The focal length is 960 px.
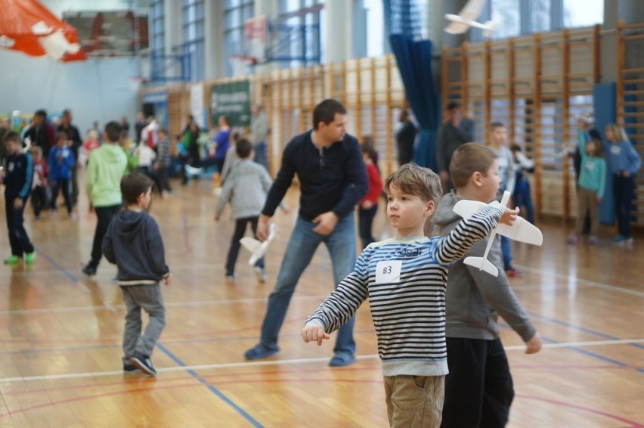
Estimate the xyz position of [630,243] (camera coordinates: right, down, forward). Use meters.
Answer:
(4.12, 0.40, 12.80)

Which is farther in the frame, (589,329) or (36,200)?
(36,200)

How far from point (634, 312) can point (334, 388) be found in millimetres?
3419

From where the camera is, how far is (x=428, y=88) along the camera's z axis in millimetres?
18141

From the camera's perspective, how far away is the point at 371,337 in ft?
23.6

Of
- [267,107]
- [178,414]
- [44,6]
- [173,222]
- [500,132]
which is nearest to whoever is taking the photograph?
[178,414]

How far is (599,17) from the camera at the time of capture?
1510 centimetres

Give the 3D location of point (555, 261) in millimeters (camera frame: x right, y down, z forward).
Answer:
(2731, 551, 11180)

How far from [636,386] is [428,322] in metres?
2.98

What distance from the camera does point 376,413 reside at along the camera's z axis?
17.3 feet

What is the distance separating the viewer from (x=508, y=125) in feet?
54.5

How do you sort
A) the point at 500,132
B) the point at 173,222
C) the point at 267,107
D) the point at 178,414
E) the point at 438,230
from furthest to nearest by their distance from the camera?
1. the point at 267,107
2. the point at 173,222
3. the point at 500,132
4. the point at 178,414
5. the point at 438,230

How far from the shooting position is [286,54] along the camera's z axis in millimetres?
26719

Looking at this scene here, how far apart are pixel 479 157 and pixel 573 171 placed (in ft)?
40.8

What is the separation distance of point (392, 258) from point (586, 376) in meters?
3.18

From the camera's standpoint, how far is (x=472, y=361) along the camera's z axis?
12.4 feet

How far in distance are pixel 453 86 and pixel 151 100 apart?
72.7 ft

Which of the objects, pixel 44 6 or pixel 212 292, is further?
pixel 212 292

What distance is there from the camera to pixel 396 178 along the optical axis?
3.23 m

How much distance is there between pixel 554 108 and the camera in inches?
639

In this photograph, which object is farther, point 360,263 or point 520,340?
point 520,340

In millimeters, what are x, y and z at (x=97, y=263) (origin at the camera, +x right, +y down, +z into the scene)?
(-2473, 544, 10531)

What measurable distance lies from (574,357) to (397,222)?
3713 mm
